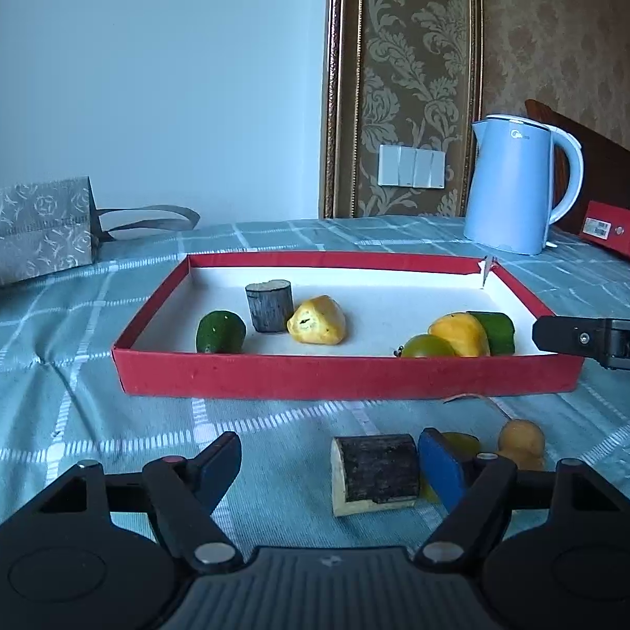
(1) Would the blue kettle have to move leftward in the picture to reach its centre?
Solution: Yes
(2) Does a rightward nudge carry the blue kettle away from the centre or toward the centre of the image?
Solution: Away from the centre
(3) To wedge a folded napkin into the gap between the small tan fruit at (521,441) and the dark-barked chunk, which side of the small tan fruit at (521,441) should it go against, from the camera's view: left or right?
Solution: Left
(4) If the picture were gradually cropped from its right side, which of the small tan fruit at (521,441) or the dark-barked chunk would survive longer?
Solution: The dark-barked chunk
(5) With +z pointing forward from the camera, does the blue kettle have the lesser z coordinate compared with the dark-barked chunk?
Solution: No
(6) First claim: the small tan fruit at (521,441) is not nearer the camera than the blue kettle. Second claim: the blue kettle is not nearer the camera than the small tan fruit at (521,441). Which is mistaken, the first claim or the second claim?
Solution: The first claim
